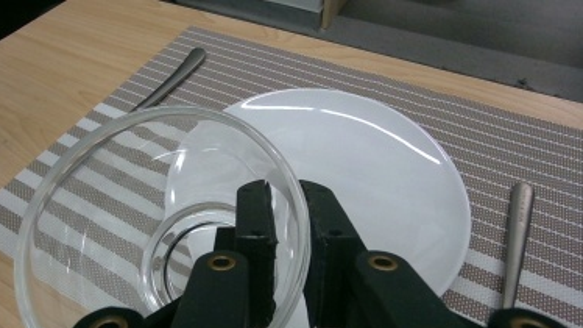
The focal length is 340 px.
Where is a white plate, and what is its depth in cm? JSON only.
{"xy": [353, 144], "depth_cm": 26.8}
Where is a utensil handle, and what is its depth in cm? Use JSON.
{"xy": [521, 197], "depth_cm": 23.7}
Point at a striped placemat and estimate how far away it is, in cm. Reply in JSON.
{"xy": [508, 149], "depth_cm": 26.6}
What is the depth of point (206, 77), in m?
0.34
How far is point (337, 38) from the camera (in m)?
1.39
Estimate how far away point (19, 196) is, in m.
0.26
